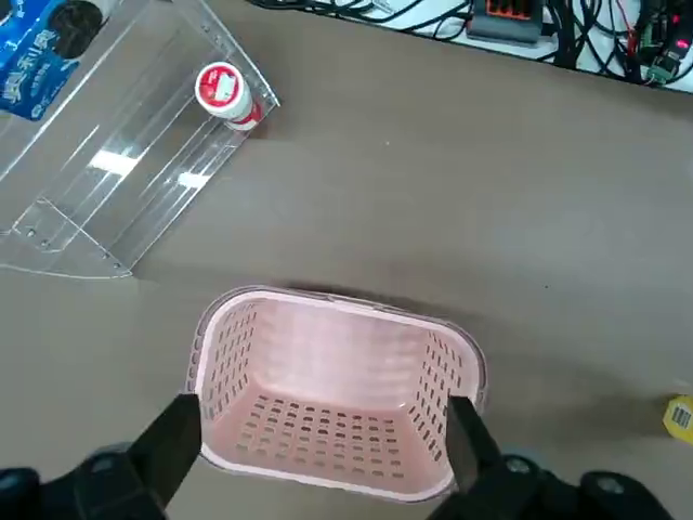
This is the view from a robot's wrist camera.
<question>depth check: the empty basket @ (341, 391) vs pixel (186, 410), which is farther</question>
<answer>empty basket @ (341, 391)</answer>
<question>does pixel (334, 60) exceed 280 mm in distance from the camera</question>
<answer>yes</answer>
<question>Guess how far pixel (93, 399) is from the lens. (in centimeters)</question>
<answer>60.4</answer>
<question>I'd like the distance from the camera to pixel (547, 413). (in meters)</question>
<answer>0.614</answer>
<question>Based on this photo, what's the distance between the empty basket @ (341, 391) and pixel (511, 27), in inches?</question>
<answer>21.4</answer>
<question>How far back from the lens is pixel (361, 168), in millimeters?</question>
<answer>580</answer>
